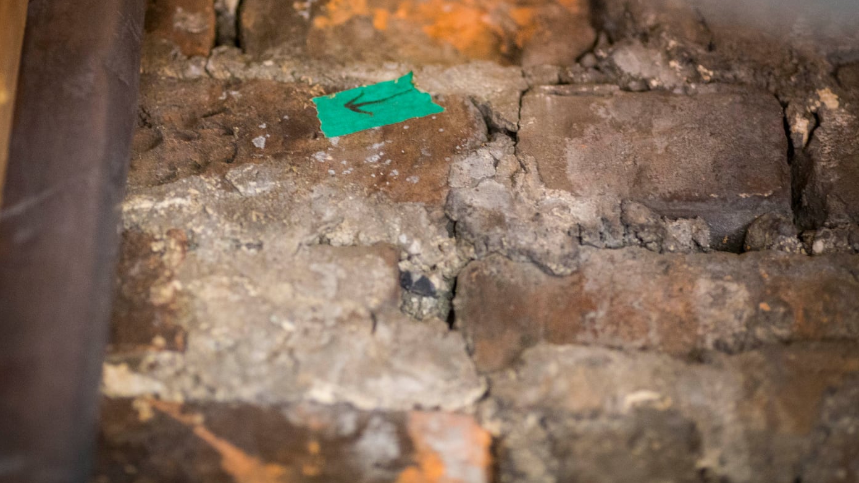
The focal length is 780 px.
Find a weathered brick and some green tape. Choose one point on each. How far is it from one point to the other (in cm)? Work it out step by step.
Weathered brick: pixel (410, 8), depth: about 46.9 cm
Green tape: pixel (373, 106), depth: about 43.3 cm
Difference across the image: about 6.5 cm
Depth difference = 46.9 - 43.3 = 3.6 cm
Straight-line distance = sqrt(difference across the image^2 + depth difference^2) = sqrt(6.5^2 + 3.6^2) = 7.4 cm
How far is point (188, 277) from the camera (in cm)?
38.1
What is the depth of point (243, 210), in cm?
39.9
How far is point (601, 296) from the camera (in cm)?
38.6
